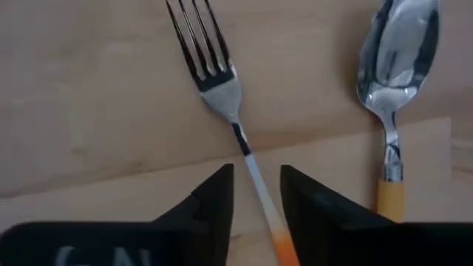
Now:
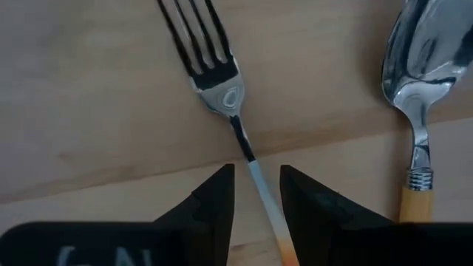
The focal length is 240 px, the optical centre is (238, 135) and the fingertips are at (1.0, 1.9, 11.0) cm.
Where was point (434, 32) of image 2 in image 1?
[394, 44]
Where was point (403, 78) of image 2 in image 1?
[373, 84]
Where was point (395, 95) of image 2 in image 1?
[368, 99]
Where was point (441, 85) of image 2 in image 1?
[404, 91]
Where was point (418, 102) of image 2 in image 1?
[388, 106]
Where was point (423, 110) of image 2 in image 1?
[394, 114]
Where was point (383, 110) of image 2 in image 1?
[358, 112]
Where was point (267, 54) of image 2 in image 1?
[261, 62]
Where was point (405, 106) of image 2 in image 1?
[377, 109]
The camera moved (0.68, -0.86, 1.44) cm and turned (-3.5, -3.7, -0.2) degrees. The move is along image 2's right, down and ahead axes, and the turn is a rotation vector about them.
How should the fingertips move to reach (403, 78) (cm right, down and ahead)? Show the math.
Same point in image 1: (373, 84)
Lens distortion: small
With the camera's turn undone = (373, 84) rotated by (3.5, 3.7, 0.2) degrees = (397, 67)
Shift in y = 67 - 78 = -11 px
Pixels from centre = 67 - 135 = -68 px
Depth = (focal length * move down - pixels from centre * move ahead) / shift = (240 * (-0.86) - (-68) * 1.44) / (-11) = (-206.4 - (-97.92)) / (-11) = -108.48 / (-11) = 9.9 cm
Right of the camera ~ 7.0 cm
Down from the camera ~ -2.3 cm
Offset = (right, down, depth) - fingertips = (7.0, -2.3, 9.9) - (1.0, 1.9, 11.0) = (6.0, -4.2, -1.1) cm
Would closing now pinch that exact spot? no
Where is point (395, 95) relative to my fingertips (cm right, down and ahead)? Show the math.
Same point in image 1: (368, 99)
Lens distortion: small
With the camera's turn undone = (368, 99) rotated by (3.5, 3.7, 0.2) degrees = (391, 83)
Shift in y = 83 - 95 = -12 px
Pixels from centre = 83 - 135 = -52 px
Depth = (focal length * move down - pixels from centre * move ahead) / shift = (240 * (-0.86) - (-52) * 1.44) / (-12) = (-206.4 - (-74.88)) / (-12) = -131.52 / (-12) = 11.0 cm
Right of the camera = (x - centre x) * depth / focal length = (395 - 238) * 11.0 / 240 = 7.2 cm
Down from the camera = (y - centre y) * depth / focal length = (95 - 135) * 11.0 / 240 = -1.8 cm
Offset = (right, down, depth) - fingertips = (7.2, -1.8, 11.0) - (1.0, 1.9, 11.0) = (6.2, -3.7, 0.0) cm
Would closing now pinch that exact spot? no
